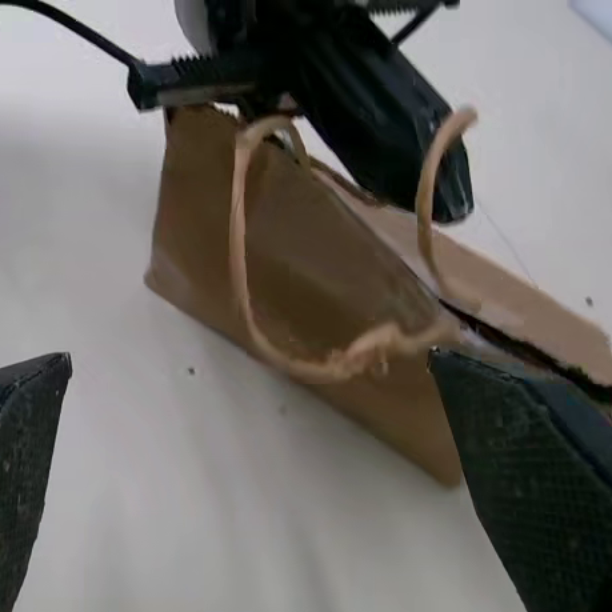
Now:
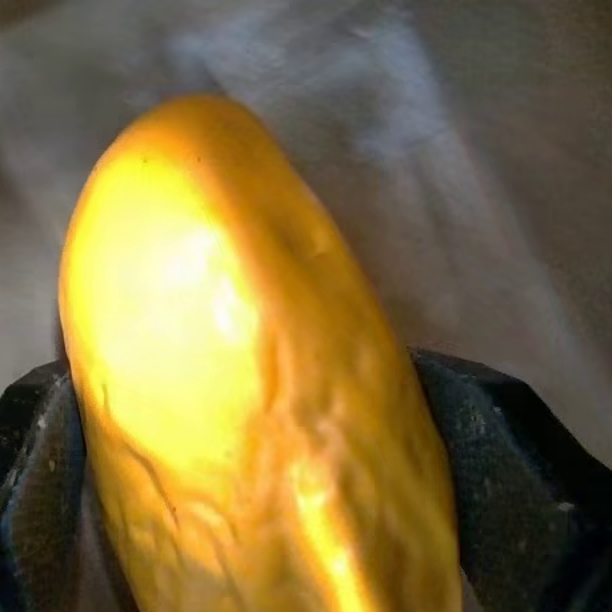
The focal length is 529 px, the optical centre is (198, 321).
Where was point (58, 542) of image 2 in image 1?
on the gripper
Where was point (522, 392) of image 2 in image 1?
on the gripper
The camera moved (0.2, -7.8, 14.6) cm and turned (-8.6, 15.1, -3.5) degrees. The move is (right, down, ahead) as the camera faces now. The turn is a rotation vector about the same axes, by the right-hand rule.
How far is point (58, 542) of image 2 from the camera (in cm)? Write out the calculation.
In image 1: it moves with the camera, so can't triangulate
Depth ≈ 7.6 cm
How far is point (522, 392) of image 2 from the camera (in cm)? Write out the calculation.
In image 1: it moves with the camera, so can't triangulate
Depth ≈ 7.1 cm
